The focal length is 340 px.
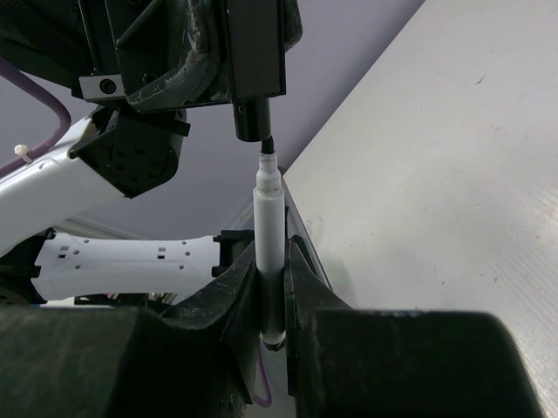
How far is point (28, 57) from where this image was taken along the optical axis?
0.203m

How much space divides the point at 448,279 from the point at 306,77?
1.384ft

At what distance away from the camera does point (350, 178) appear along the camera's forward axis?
0.524 metres

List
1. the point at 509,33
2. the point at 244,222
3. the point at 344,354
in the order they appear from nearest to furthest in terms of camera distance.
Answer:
the point at 344,354
the point at 509,33
the point at 244,222

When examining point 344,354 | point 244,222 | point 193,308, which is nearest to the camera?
point 344,354

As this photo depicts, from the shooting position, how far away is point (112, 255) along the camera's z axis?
38.0 cm

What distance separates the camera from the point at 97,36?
14.2cm

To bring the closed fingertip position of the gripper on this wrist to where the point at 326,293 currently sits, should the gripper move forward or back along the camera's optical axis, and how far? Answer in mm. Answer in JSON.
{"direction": "back", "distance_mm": 61}

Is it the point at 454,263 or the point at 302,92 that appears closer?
the point at 454,263

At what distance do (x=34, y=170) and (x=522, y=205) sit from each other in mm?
420

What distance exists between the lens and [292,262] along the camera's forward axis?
0.113m

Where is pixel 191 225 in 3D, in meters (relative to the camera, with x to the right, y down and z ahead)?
(-0.205, 0.041, 0.746)

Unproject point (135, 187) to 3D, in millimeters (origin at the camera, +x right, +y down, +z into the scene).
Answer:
(-118, -15, 268)

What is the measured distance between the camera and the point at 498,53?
0.401m

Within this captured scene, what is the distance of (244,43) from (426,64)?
1.642 ft

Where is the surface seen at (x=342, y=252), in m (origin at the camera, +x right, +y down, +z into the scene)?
(0.078, 0.063, 0.476)

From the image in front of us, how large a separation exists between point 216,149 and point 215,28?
599 millimetres

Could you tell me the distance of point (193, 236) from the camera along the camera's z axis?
76.4cm

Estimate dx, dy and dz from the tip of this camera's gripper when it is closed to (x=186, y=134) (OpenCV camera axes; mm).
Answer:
(-73, -76, 120)

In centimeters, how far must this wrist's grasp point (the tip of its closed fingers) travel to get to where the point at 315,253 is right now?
37.6

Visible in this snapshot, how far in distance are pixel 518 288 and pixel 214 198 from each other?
0.557 meters

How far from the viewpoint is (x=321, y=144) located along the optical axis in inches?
24.50

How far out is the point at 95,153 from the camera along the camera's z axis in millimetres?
247

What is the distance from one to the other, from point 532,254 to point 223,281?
1.001 feet

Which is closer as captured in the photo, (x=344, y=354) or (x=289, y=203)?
(x=344, y=354)

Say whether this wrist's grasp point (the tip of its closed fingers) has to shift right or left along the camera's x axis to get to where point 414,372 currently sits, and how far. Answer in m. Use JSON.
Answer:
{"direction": "right", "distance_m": 0.017}

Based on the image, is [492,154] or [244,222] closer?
[492,154]
